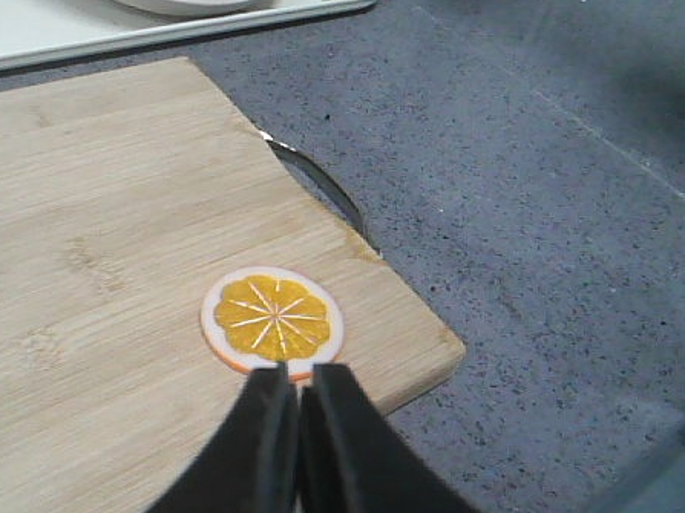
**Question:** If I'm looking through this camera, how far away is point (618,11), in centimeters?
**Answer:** Around 63.3 centimeters.

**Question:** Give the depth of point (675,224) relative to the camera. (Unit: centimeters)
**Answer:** Roughly 43.8 centimeters from the viewpoint.

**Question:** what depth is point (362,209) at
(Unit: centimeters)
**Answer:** I'd say 39.0 centimeters.

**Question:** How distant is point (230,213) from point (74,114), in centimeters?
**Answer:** Around 10.2 centimeters.

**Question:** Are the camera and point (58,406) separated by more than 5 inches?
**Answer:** Yes.

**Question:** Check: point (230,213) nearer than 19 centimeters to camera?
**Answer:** No.

